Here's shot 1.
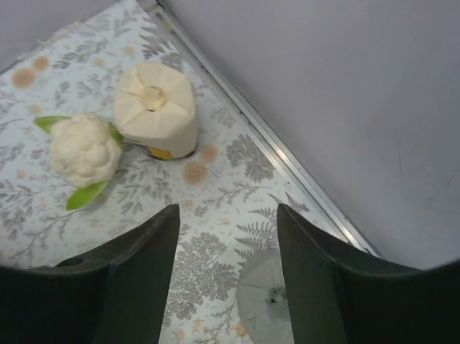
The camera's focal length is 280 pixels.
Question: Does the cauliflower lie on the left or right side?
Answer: left

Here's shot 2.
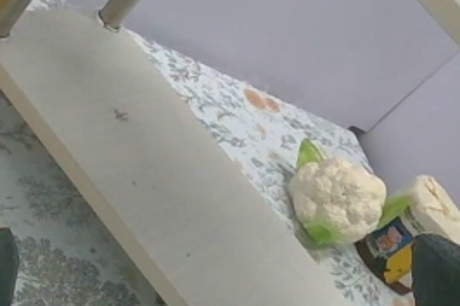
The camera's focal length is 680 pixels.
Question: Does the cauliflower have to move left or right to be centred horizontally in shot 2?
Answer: left

